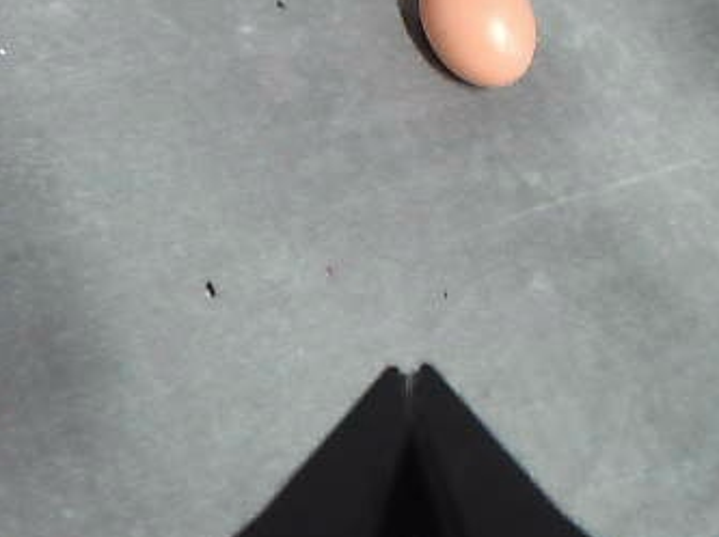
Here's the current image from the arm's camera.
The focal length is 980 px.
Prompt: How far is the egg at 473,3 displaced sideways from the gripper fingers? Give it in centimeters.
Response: My estimate is 2.4 cm right.

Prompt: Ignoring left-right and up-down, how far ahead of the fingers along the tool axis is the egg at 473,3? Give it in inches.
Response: It's 11.0 in.

